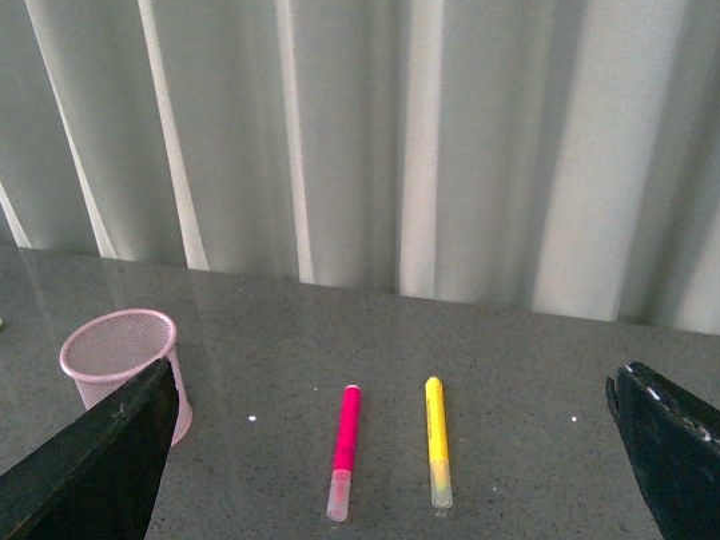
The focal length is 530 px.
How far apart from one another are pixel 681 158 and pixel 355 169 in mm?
350

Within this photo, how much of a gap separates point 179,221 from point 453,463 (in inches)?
19.72

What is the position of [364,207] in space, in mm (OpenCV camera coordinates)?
(5, -77, 655)

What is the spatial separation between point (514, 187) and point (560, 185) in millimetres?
50

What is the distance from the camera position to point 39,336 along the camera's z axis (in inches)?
23.73

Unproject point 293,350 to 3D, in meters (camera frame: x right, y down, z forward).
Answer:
(-0.073, 0.088, 0.579)

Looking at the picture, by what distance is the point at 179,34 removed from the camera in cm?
55.8

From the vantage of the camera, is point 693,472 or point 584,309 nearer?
point 693,472

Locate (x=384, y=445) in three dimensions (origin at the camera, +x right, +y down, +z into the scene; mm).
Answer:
(21, 152, 465)

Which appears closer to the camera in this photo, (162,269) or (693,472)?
(693,472)

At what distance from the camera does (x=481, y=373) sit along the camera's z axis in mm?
546

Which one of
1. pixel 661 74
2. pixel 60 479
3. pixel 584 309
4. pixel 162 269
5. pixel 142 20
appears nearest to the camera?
pixel 60 479

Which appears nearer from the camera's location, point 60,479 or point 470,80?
point 60,479

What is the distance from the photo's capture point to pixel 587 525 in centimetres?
39.8

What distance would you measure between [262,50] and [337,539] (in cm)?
50.2

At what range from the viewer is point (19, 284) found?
2.307ft

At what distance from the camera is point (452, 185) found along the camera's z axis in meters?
0.58

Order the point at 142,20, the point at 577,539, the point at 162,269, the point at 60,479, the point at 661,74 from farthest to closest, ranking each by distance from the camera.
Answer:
1. the point at 162,269
2. the point at 142,20
3. the point at 661,74
4. the point at 577,539
5. the point at 60,479

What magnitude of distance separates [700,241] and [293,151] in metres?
0.46

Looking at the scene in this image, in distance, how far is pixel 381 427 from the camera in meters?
0.48

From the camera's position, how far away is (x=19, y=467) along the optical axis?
70 millimetres

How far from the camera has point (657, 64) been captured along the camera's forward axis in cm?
48.3

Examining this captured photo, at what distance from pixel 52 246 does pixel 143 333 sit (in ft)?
1.44
